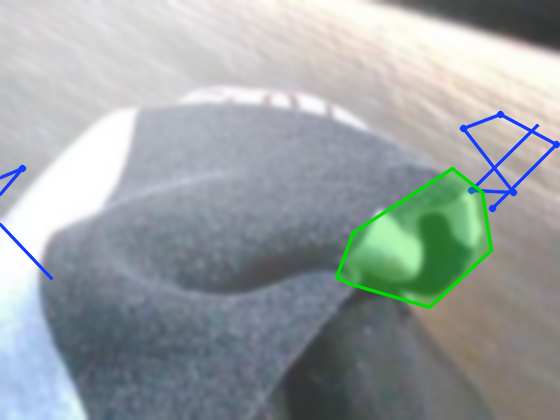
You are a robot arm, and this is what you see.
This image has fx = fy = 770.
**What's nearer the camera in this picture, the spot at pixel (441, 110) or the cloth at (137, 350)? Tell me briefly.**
The cloth at (137, 350), it seems.

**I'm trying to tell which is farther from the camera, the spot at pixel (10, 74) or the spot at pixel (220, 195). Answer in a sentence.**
The spot at pixel (10, 74) is the farther one.

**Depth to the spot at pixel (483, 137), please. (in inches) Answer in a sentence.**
It's roughly 3.7 in from the lens.

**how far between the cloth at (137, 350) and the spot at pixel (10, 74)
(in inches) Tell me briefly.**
2.5 in or so.

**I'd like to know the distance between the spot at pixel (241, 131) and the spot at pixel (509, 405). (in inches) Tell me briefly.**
About 1.9 in apart.

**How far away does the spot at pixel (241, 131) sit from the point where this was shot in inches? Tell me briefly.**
Somewhere near 3.1 in.

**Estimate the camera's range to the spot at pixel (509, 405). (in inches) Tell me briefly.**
Somewhere near 3.8 in.

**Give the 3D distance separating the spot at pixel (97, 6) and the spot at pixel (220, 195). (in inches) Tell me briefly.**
Looks like 2.0 in.

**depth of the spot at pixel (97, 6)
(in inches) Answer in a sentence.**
The spot at pixel (97, 6) sits about 4.1 in away.

